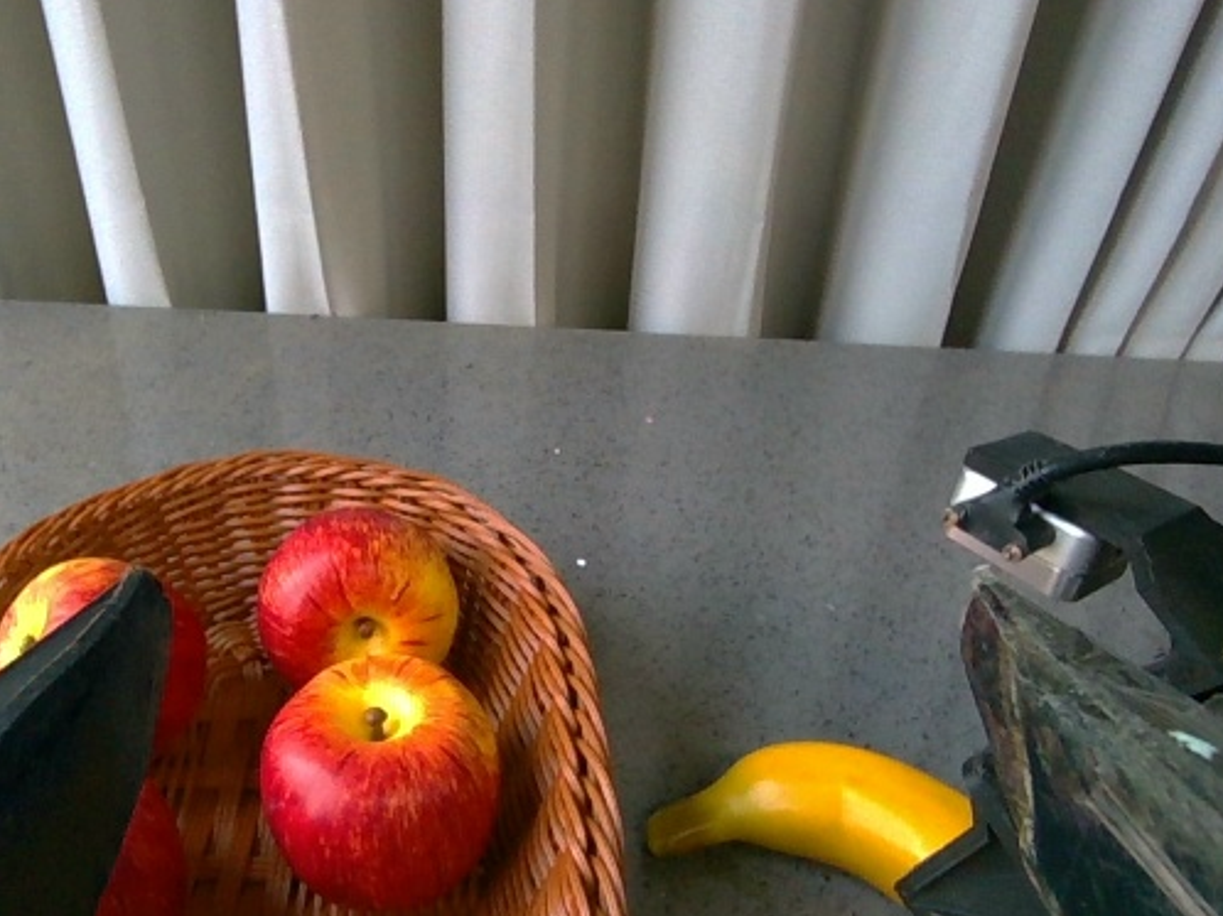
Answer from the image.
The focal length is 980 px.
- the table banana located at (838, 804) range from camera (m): 0.328
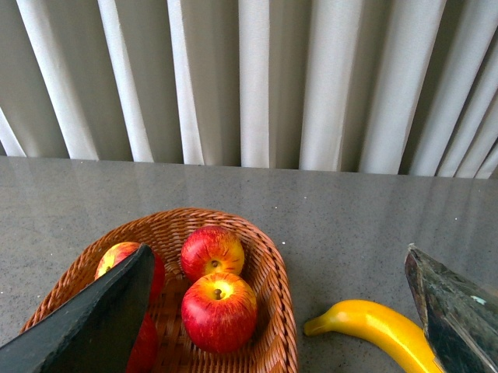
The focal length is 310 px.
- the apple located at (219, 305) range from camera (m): 0.272
